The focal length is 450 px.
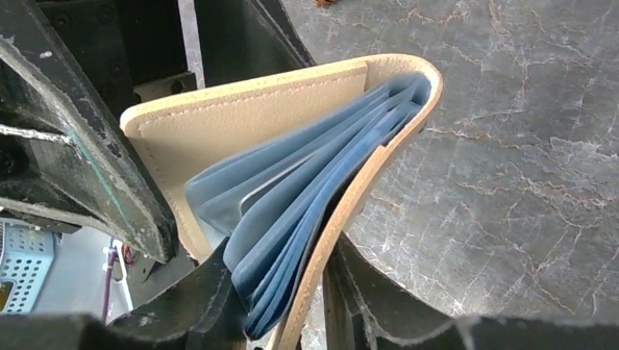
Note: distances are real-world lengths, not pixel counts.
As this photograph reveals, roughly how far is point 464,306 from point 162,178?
16.9cm

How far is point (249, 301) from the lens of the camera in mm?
90

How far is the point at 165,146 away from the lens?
0.103 m

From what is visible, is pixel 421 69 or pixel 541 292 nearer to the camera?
pixel 421 69

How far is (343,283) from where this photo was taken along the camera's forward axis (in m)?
0.096

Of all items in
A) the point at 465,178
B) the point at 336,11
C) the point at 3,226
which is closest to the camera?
the point at 465,178

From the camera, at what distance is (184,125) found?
3.95 inches

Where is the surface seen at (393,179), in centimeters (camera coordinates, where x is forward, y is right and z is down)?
(27.0, 5.0, 0.3)

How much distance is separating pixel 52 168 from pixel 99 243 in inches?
22.00

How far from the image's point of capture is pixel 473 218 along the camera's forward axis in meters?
0.227

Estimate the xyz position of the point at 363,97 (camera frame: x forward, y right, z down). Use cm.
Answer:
(10.5, 1.2, -1.8)

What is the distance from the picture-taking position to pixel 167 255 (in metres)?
0.100

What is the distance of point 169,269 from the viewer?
0.450m

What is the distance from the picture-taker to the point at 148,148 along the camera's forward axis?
0.339 ft

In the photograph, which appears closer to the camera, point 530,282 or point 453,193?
point 530,282

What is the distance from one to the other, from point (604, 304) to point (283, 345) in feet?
0.509

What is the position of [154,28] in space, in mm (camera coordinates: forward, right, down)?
(173, -60, -57)

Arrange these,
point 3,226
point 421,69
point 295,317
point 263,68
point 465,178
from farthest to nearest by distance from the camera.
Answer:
1. point 3,226
2. point 465,178
3. point 263,68
4. point 421,69
5. point 295,317

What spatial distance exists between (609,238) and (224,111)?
6.55 inches

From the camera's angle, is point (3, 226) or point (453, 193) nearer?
point (453, 193)

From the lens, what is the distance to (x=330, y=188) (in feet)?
0.301

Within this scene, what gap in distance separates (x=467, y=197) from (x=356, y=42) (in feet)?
0.482

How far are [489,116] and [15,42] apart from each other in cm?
20.9
